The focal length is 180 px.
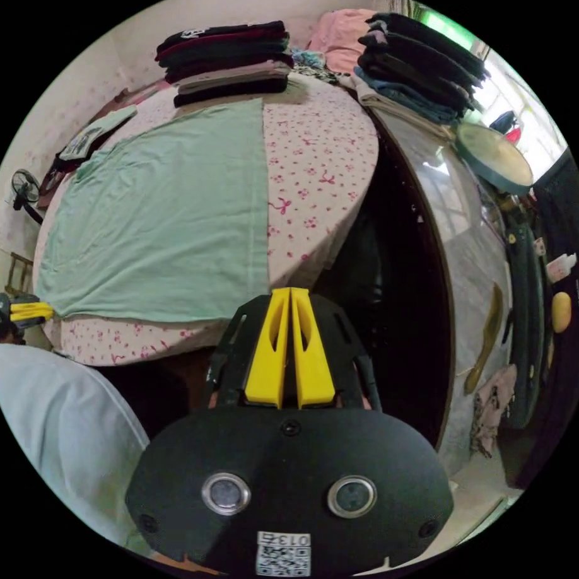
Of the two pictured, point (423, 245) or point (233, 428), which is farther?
point (423, 245)

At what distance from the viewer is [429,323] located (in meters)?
0.259

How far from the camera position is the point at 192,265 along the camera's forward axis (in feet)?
0.674

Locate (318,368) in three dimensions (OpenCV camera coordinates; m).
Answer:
(0.012, 0.032, 0.068)

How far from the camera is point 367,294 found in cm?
65.6

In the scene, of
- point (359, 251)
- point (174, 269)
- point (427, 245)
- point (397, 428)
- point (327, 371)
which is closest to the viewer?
point (397, 428)

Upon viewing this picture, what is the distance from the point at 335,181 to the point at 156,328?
335 mm

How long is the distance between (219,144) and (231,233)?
22.0 centimetres

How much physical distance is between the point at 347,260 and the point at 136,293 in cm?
71.8

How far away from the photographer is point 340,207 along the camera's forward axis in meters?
0.237

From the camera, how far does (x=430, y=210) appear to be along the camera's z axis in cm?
22.7

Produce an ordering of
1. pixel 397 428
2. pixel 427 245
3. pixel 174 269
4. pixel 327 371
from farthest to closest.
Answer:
pixel 427 245 > pixel 174 269 > pixel 327 371 > pixel 397 428

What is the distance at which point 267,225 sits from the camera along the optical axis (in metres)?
0.223

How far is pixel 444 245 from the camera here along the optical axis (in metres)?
0.209

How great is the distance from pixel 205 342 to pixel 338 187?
300 mm

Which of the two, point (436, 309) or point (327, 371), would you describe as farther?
point (436, 309)

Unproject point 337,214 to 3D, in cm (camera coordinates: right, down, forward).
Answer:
(6.8, -10.7, 23.4)

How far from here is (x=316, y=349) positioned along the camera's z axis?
0.075m

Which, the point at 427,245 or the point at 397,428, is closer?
the point at 397,428

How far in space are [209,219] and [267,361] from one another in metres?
0.222

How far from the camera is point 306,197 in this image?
0.237m

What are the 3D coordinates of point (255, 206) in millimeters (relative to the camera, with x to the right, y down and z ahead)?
(-47, -116, 229)

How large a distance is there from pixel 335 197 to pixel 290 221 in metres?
0.085
